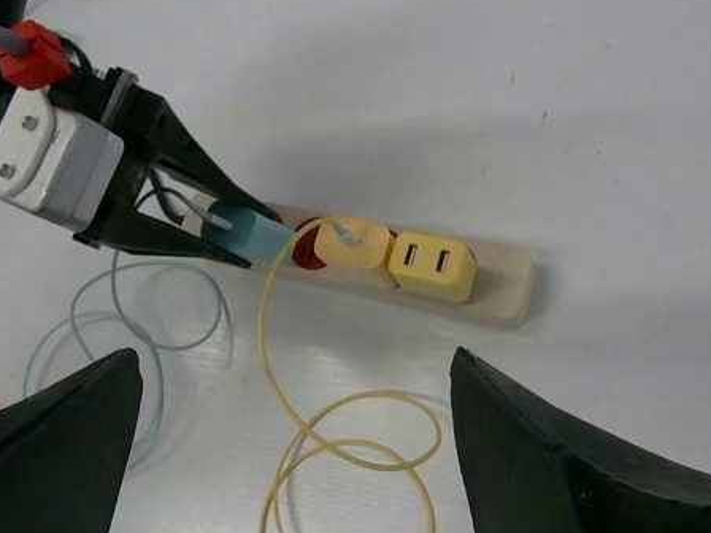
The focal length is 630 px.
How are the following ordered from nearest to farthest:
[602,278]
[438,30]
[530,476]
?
[530,476], [602,278], [438,30]

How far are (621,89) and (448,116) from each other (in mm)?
111

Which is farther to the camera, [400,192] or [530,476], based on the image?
[400,192]

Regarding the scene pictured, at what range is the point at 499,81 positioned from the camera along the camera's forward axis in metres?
0.44

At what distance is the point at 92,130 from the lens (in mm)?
231

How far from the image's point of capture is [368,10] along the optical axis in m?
0.50

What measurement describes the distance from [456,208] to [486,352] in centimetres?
10.0

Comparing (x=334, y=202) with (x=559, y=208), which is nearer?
(x=559, y=208)

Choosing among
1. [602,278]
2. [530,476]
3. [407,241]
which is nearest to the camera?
[530,476]

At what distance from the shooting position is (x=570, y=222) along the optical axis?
1.311 ft

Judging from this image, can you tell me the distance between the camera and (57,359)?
0.50 m

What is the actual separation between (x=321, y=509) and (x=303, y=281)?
154 millimetres

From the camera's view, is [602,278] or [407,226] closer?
[602,278]

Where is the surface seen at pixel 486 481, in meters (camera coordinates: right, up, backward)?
(0.024, -0.040, -0.116)

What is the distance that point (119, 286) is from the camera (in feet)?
1.63

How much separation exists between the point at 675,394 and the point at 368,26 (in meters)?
0.34

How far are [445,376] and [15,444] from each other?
1.080 ft

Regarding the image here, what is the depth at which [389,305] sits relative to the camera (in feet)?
1.38

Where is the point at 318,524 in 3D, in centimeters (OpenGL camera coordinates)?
(-2.4, -16.5, -39.1)

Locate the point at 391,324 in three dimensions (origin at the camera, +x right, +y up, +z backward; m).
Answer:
(0.023, -0.039, -0.416)

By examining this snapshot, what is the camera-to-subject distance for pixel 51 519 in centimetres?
9.7

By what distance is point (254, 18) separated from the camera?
534 mm

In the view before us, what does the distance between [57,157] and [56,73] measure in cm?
3.1
